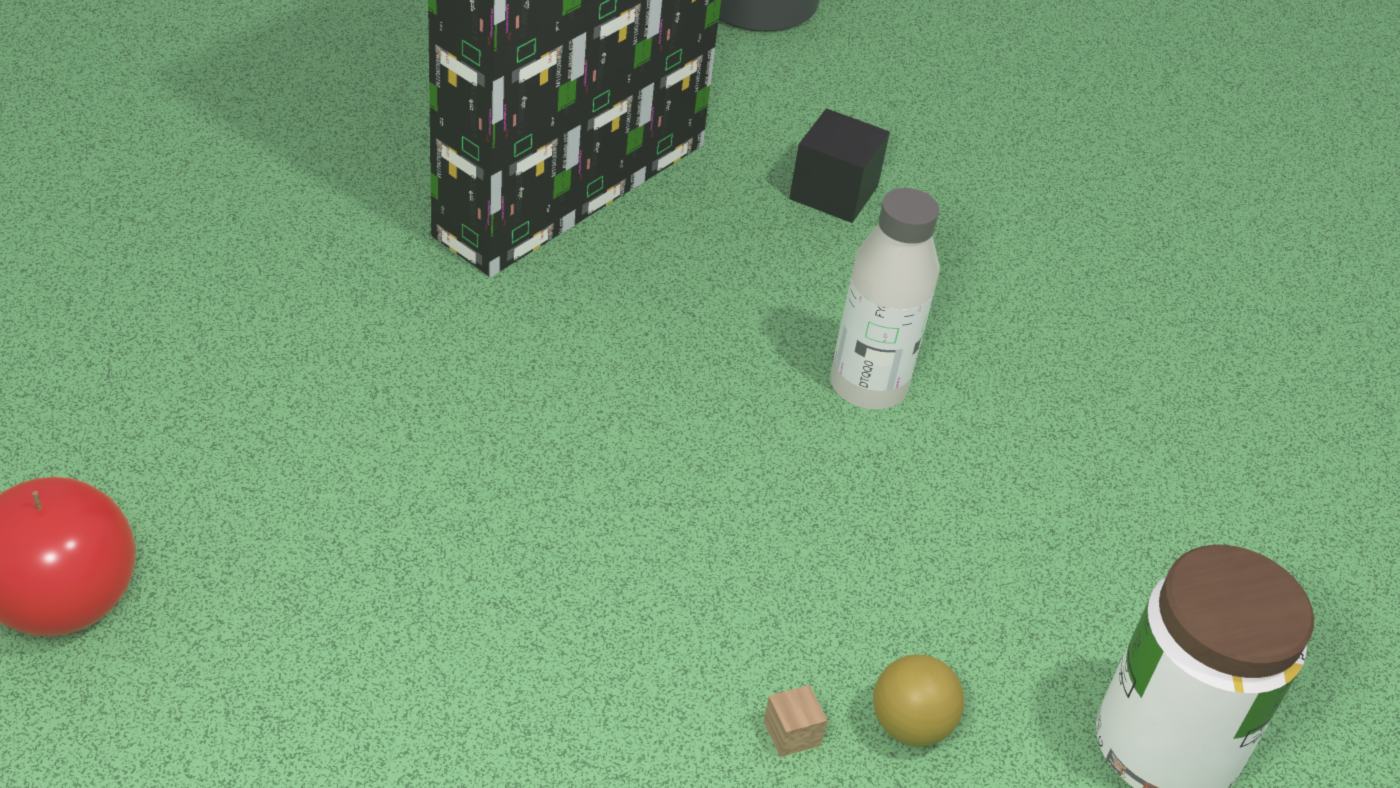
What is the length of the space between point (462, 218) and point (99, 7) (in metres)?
0.353

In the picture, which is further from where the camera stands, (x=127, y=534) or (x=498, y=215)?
(x=498, y=215)

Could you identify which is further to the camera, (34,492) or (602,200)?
(602,200)

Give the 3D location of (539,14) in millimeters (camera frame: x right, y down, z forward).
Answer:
(-86, -202, 932)

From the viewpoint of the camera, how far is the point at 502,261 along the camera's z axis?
1.032 meters

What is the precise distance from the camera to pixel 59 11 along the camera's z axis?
1.177 m

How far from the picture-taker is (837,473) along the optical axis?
0.950m

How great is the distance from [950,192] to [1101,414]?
206mm

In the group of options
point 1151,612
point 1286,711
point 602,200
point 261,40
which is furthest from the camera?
point 261,40

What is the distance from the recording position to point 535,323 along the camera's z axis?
1009mm

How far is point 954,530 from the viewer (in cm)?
92.9

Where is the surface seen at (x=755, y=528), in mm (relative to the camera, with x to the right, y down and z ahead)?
(29, 71, 916)

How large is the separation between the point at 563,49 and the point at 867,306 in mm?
221

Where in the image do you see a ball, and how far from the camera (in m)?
(918, 700), 0.802 m

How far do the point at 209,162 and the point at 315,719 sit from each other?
0.421 meters

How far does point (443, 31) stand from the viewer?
94.0 centimetres

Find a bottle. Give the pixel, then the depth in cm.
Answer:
[888, 303], 93.0 cm

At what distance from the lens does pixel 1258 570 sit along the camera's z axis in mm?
775

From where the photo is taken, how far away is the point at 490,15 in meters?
0.906
